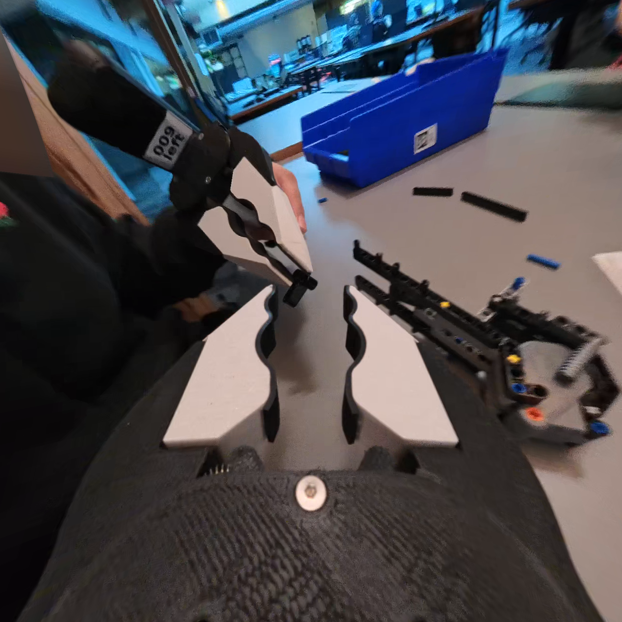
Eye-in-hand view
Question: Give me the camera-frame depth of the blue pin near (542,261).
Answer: Maybe 8.7 inches.

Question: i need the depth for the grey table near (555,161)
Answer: 12.9 inches.

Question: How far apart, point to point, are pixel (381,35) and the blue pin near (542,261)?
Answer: I'd say 206.5 inches.

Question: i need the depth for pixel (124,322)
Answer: 9.8 inches from the camera.

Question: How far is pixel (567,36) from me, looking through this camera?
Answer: The camera is 64.2 inches from pixel (567,36).

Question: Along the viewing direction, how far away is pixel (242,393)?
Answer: About 2.9 inches from the camera.

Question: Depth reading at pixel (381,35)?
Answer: The camera is 145.3 inches from pixel (381,35).

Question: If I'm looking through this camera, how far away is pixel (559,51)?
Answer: It's 66.6 inches away.

